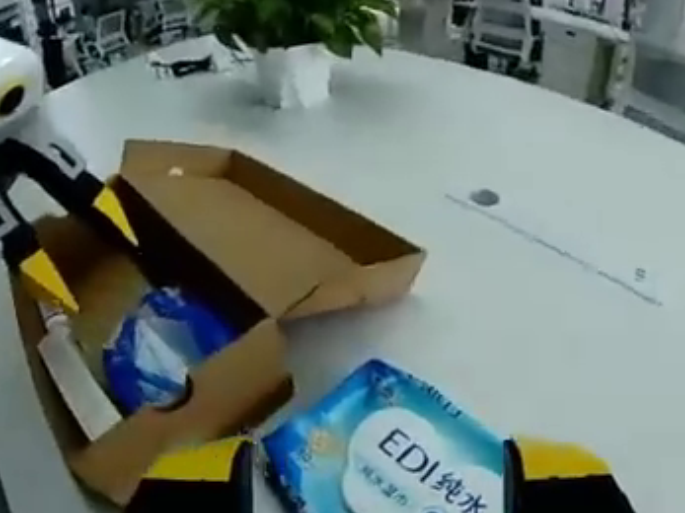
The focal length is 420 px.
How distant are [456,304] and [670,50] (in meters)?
1.835

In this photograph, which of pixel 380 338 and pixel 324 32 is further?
pixel 324 32

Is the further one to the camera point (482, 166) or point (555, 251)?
point (482, 166)

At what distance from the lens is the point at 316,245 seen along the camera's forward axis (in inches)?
15.66

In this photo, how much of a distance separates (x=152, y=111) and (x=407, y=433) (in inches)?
34.95

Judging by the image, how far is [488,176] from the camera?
1.763 feet

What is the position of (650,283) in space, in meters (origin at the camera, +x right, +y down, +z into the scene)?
(0.335, 0.029, 0.364)

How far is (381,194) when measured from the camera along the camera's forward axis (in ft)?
1.677

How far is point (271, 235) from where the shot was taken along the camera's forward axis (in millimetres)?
380

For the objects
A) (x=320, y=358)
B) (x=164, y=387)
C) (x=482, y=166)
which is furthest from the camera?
(x=482, y=166)

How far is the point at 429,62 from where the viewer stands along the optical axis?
104.3 cm

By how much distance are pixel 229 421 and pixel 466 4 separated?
11.695ft

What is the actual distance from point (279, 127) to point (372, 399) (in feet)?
1.830

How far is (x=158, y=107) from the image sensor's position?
859mm

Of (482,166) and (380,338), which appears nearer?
(380,338)

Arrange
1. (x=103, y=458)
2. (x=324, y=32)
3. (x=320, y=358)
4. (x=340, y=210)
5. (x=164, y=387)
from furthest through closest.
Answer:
(x=324, y=32)
(x=340, y=210)
(x=320, y=358)
(x=164, y=387)
(x=103, y=458)

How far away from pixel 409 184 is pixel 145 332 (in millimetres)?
371

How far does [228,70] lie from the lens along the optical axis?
1062 millimetres

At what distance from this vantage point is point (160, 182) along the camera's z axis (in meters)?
0.418

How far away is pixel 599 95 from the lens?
8.595ft

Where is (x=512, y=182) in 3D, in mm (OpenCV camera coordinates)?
(228, -101, 525)

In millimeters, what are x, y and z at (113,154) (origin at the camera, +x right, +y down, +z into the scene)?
(-428, -188, 676)

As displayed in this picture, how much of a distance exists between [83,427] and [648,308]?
1.617 feet
